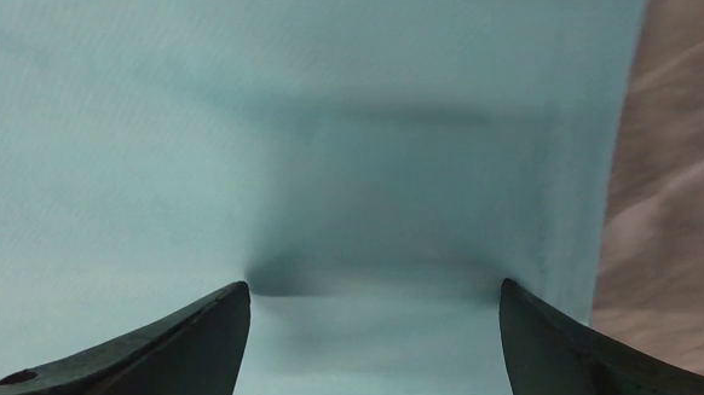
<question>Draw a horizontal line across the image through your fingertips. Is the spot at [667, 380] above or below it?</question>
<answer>below</answer>
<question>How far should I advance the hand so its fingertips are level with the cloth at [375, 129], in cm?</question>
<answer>2 centimeters</answer>
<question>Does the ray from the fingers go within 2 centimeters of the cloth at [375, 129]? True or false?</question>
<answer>false</answer>
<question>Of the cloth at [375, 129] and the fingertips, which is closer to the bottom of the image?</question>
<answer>the fingertips</answer>
